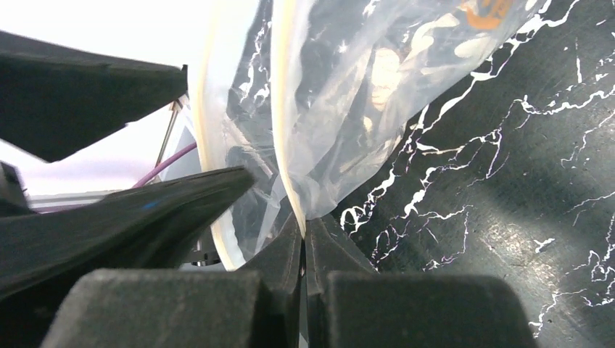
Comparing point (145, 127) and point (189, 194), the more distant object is point (145, 127).
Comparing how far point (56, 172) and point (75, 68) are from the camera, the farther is point (56, 172).
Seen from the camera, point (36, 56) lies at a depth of 4.4 inches.
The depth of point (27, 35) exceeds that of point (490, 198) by 5.8 inches.
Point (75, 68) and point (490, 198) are 11.1 inches apart.
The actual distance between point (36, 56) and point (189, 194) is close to 3.0 inches.
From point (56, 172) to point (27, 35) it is 9.8 inches.
